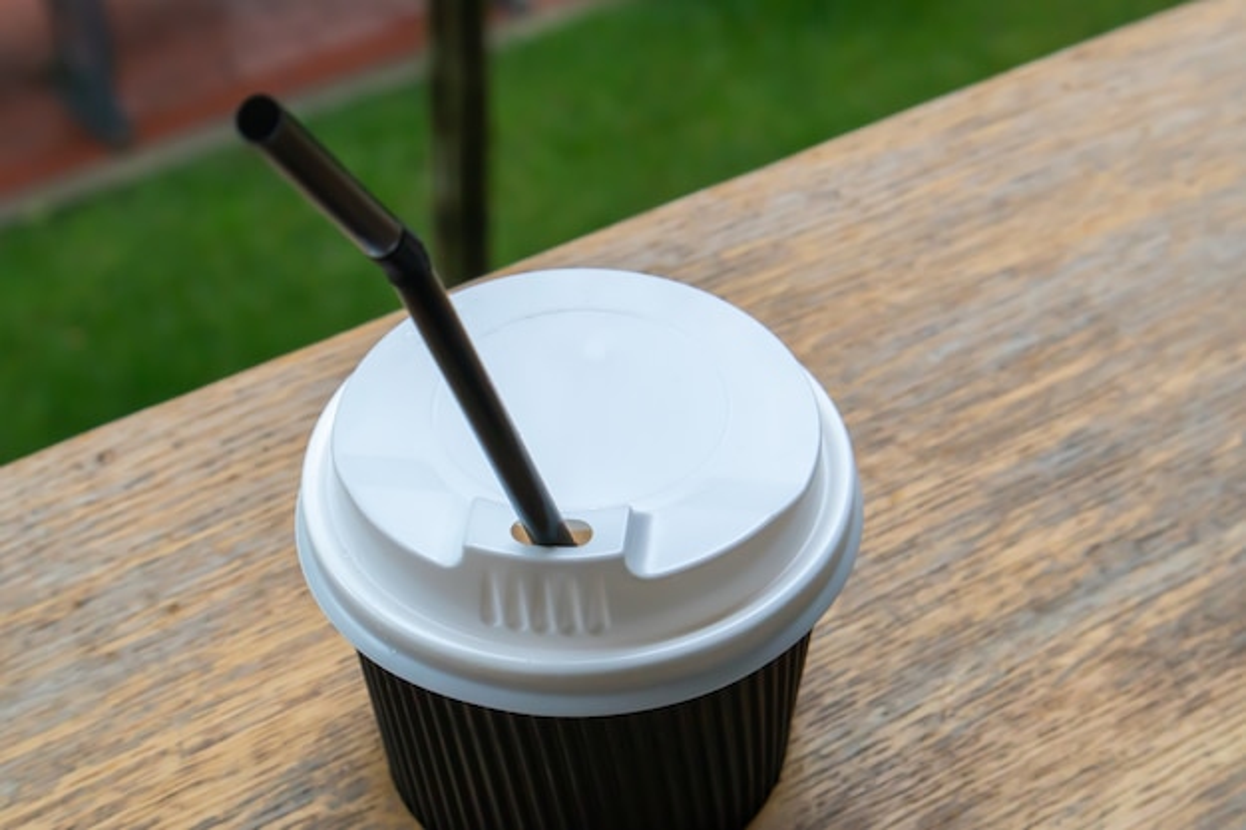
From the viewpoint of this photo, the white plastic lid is 16.2 in away.
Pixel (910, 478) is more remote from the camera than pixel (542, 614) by 4.8 in.
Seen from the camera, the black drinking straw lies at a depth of 14.6 in.
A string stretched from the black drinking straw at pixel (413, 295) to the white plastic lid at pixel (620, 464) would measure 2.2 in.
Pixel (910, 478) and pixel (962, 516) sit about 0.6 in from each other.
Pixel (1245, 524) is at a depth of 20.3 in.
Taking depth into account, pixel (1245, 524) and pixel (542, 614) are 7.1 in apart.
